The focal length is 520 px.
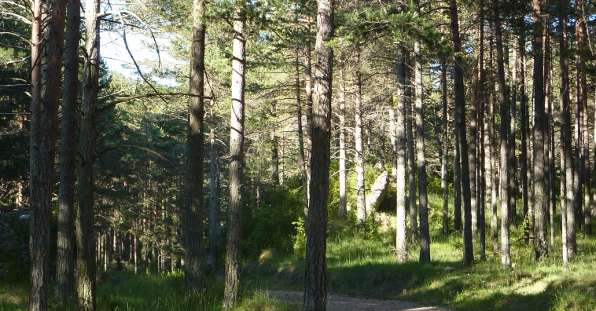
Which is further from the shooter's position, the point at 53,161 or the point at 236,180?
the point at 236,180

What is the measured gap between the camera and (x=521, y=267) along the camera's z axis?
14308 mm

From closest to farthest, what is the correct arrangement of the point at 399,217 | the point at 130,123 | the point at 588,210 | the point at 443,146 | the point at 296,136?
the point at 399,217 → the point at 588,210 → the point at 443,146 → the point at 296,136 → the point at 130,123

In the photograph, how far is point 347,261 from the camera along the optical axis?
20022 mm

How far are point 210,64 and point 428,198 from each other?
15.0m

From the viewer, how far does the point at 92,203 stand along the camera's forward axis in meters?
8.89

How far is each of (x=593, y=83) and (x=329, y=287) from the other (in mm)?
18826

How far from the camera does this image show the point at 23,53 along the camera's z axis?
18.7 m

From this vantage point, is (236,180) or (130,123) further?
(130,123)

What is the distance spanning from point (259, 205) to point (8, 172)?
1530 centimetres

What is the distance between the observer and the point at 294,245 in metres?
25.0

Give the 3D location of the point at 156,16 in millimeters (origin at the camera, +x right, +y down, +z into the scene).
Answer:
(-2857, -2825, 10338)

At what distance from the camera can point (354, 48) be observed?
1563 cm

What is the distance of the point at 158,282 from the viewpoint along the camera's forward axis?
13803mm

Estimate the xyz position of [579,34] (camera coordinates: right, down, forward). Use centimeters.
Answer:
(1032, -445, 1916)

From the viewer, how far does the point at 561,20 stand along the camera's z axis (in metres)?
15.4

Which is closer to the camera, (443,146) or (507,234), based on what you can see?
(507,234)

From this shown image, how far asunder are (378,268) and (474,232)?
7518mm

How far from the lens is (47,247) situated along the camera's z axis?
25.1 feet

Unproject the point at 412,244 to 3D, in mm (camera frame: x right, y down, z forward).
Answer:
(4494, 3508, 20422)

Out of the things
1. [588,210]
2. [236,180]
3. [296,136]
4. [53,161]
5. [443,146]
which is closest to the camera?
[53,161]

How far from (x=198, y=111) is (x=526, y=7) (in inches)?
421

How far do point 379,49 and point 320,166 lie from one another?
10.4m
